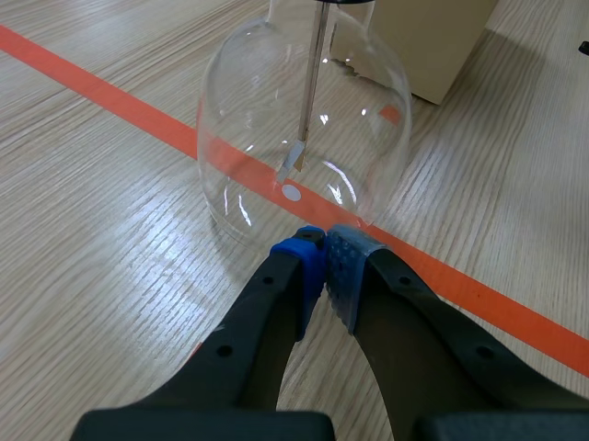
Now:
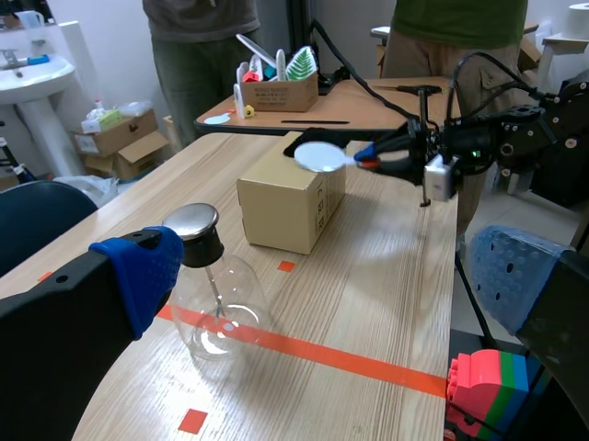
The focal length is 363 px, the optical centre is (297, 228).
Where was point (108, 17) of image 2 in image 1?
out of view
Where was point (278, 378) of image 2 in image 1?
hidden
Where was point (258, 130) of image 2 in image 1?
out of view
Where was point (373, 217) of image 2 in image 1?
[538, 78]
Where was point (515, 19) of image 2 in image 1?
out of view
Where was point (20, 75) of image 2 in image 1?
out of view
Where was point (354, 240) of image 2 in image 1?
[512, 105]
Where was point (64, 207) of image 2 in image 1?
out of view
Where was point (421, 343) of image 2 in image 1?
out of view
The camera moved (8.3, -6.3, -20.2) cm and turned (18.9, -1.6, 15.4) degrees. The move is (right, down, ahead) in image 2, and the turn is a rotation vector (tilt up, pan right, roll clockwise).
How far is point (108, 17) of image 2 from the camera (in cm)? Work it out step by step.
In image 1: out of view, so can't triangulate
Estimated depth ≈ 207.8 cm
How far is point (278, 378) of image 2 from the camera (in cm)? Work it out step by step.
In image 1: hidden, so can't triangulate
Estimated depth ≈ 35.1 cm
